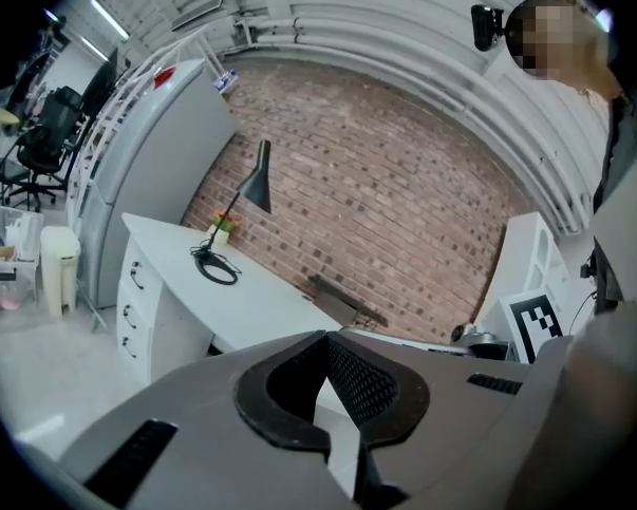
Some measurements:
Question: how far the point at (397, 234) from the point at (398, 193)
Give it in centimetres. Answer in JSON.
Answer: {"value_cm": 24.6}

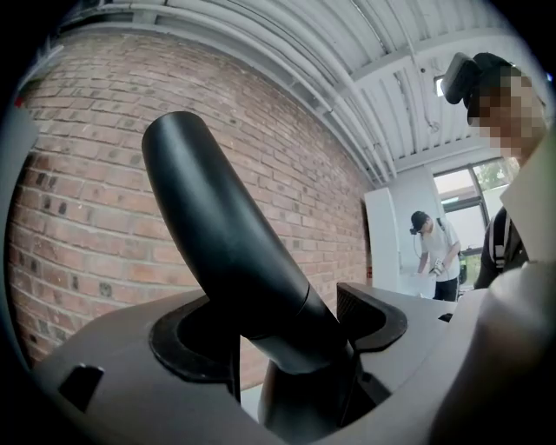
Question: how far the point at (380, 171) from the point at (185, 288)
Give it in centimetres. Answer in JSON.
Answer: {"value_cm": 264.4}

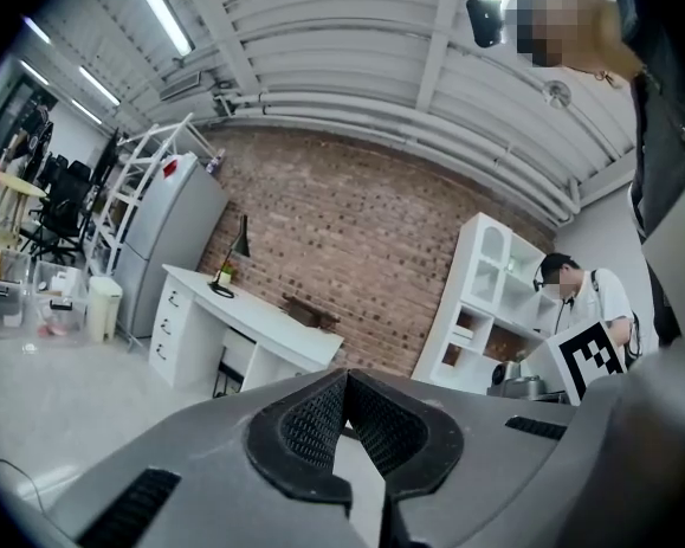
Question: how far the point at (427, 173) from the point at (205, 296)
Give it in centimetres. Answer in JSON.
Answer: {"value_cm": 187.5}

